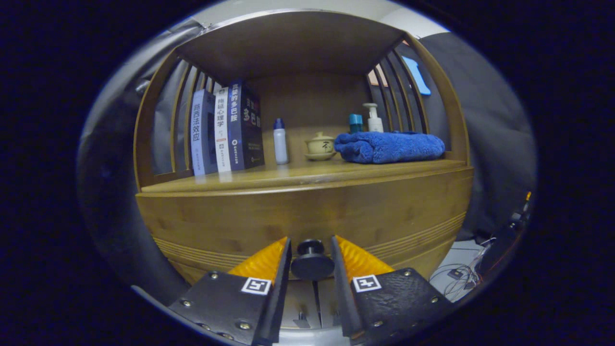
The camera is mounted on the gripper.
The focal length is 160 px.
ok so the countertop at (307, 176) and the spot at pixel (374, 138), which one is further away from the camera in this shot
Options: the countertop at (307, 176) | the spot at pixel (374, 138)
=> the spot at pixel (374, 138)
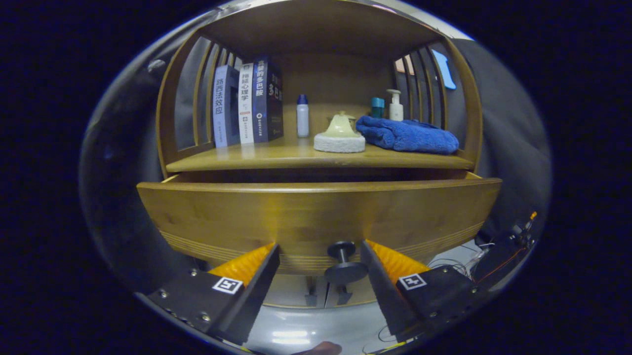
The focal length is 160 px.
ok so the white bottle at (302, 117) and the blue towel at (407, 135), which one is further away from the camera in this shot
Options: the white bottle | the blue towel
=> the white bottle
